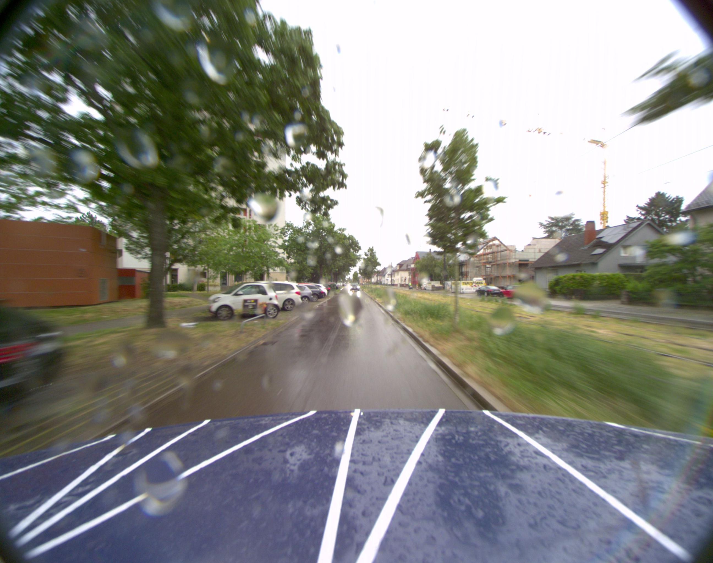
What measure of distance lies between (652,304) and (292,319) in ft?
76.0

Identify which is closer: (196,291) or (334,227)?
(334,227)

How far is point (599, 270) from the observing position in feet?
83.2

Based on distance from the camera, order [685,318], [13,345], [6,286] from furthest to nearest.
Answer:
[685,318] > [6,286] > [13,345]

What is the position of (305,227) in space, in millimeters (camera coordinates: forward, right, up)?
(34210, -7198, 7748)

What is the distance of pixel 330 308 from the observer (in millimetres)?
16170

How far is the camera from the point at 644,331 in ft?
28.9

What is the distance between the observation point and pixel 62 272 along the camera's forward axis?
10248mm

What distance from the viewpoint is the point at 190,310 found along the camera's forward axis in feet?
43.3

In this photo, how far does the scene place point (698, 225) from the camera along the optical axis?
1790 centimetres

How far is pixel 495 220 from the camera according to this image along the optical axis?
6.73 meters

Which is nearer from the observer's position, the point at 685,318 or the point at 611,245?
the point at 685,318

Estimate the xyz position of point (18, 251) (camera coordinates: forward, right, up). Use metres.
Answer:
(9.65, -13.09, 1.27)

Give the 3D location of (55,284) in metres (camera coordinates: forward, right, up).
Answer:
(10.16, -12.26, 0.00)

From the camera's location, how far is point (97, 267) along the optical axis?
11.3 meters

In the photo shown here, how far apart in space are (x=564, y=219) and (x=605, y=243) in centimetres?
4861

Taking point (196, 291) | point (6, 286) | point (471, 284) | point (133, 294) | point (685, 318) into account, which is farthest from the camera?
point (471, 284)

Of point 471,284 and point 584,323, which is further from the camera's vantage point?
point 471,284

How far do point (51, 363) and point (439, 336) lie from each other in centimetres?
662

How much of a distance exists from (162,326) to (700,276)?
90.9 ft

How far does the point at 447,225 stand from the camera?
699 centimetres

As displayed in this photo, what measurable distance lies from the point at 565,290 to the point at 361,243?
2216 cm

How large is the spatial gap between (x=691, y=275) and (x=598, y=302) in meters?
5.89
